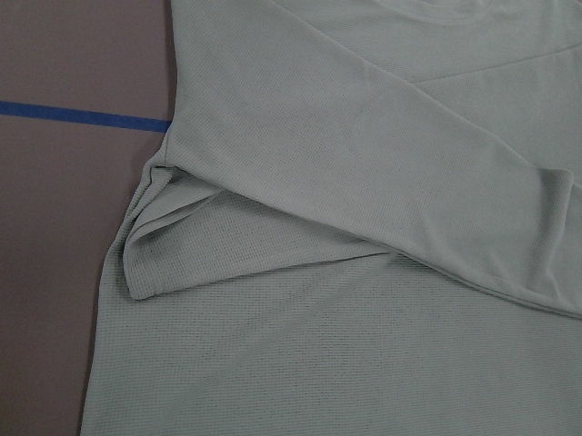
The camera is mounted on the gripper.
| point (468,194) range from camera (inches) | 15.0 |
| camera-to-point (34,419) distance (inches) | 10.0 |
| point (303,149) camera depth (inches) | 13.6 |
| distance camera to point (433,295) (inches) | 13.8 |
